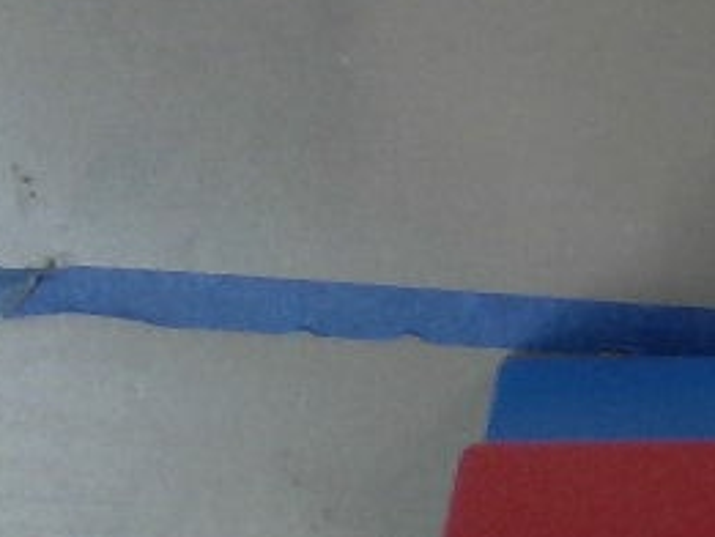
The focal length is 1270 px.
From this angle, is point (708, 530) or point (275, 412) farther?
point (275, 412)

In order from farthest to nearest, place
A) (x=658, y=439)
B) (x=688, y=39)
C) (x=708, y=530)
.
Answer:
(x=688, y=39) > (x=658, y=439) > (x=708, y=530)

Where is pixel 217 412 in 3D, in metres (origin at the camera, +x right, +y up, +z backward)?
(-0.024, -0.025, -0.230)

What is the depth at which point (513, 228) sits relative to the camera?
0.216m

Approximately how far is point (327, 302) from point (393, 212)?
0.064 ft

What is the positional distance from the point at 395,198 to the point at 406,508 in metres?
0.056

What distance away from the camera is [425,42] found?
211mm

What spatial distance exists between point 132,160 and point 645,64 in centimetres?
8.7

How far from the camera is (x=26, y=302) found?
231mm

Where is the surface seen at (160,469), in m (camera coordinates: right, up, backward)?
(-0.034, -0.036, -0.234)

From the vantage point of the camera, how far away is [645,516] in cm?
14.5

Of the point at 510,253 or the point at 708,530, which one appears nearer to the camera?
the point at 708,530

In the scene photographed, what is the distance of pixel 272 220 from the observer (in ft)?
0.727

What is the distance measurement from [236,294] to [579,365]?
0.060m

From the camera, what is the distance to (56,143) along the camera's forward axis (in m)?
0.224

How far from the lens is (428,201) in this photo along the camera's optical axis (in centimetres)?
21.7

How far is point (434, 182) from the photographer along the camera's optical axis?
0.216 metres

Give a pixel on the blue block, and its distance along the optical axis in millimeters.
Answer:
(647, 398), 191 millimeters
